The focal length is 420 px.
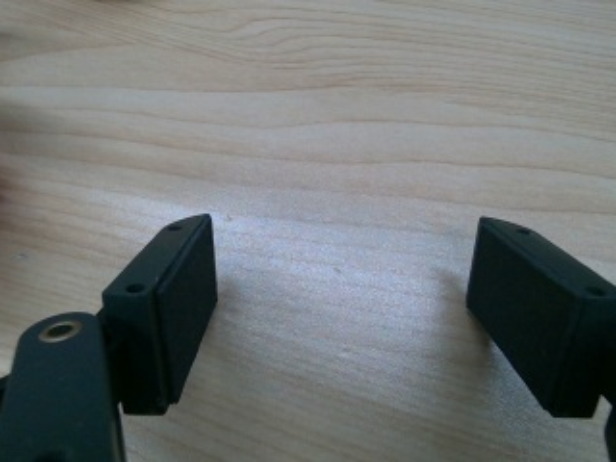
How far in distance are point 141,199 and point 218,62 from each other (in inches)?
2.32

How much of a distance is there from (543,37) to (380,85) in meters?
0.067

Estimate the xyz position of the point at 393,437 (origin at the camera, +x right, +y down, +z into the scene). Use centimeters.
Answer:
(1.8, 4.4, 8.8)

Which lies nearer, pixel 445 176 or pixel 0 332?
pixel 0 332

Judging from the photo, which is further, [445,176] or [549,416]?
[445,176]

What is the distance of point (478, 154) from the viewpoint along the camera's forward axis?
125mm

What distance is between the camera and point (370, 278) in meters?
0.106

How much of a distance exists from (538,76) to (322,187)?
0.088 metres

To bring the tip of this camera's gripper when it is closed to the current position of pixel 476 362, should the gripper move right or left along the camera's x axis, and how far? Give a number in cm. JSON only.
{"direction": "right", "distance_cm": 2.9}

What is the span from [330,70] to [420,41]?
3.7 cm

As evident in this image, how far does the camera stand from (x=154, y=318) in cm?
6.3

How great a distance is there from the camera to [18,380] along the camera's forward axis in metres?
0.051

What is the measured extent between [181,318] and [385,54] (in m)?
0.118

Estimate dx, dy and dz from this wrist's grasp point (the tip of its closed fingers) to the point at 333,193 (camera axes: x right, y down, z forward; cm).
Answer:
(-0.2, -1.7, 0.6)

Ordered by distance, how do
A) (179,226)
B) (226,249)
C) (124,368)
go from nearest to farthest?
(124,368)
(179,226)
(226,249)

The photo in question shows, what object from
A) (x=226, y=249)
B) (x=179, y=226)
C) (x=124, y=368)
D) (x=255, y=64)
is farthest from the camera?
(x=255, y=64)

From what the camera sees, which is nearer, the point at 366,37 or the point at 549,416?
the point at 549,416

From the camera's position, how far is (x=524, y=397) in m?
0.092

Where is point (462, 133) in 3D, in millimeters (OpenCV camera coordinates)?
(48, -30, 129)

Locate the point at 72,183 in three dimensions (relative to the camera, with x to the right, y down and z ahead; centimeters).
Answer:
(-6.8, -1.4, 12.0)

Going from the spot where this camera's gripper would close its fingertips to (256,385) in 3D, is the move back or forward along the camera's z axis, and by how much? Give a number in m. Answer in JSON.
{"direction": "back", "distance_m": 0.019}

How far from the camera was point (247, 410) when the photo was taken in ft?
0.297

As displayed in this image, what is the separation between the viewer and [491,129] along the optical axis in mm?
130

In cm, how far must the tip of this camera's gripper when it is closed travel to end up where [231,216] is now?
3.2

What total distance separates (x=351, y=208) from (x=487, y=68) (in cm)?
7.6

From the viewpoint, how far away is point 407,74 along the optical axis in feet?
0.467

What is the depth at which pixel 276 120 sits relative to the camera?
0.132 metres
